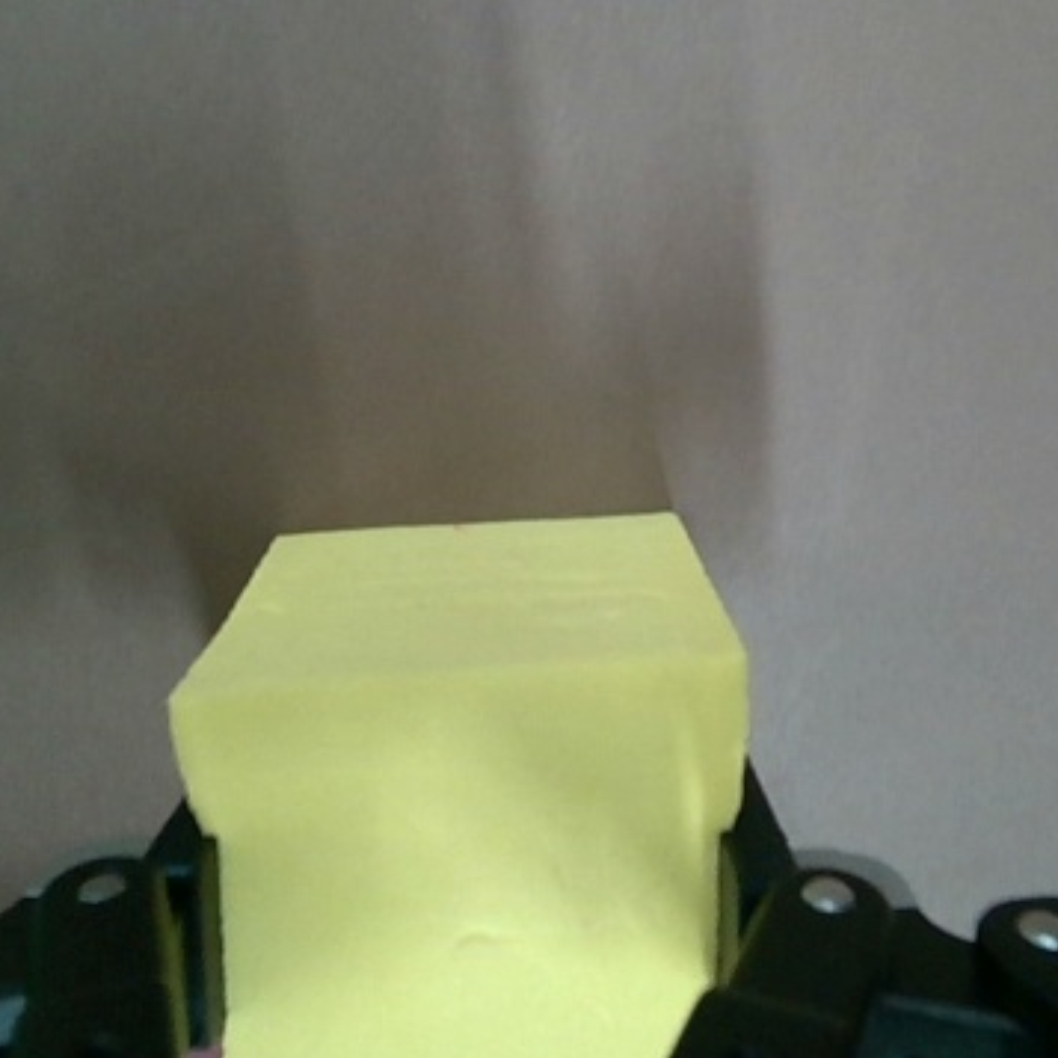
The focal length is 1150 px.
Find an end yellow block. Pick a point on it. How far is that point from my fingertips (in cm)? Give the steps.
Where the fingertips would meet: at (485, 826), depth ~ 16.4 cm
End yellow block: at (460, 742), depth ~ 12.7 cm
Ahead = object depth - fingertip depth = 12.7 - 16.4 = -3.7 cm
Right of the fingertips ~ 0.0 cm
Down from the fingertips ~ -2.3 cm
Straight-line distance = sqrt(ahead**2 + right**2 + down**2) = sqrt((-3.7)**2 + 0.0**2 + (-2.3)**2) = 4.4 cm
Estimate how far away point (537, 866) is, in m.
0.130
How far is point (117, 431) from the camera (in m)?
0.168
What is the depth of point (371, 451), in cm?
17.2
